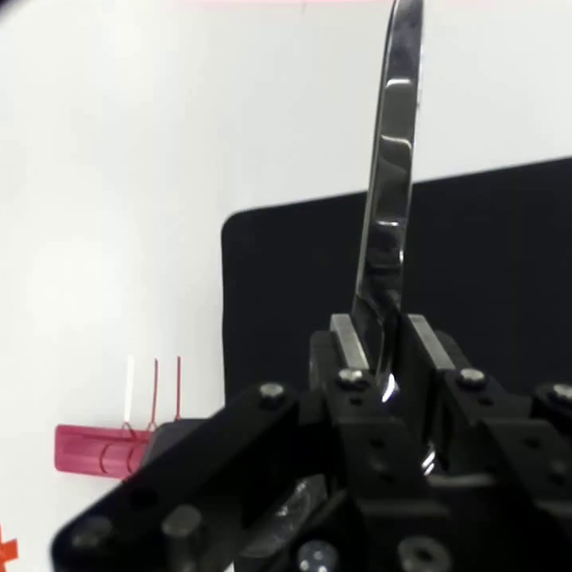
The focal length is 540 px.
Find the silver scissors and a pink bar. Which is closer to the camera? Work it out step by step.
Silver scissors: at (388, 199), depth: about 16.2 cm
Pink bar: at (98, 451), depth: about 48.2 cm
Depths: 16.2 < 48.2
Closer: silver scissors
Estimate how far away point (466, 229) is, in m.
0.38
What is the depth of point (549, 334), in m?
0.35
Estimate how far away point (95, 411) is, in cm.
50.8
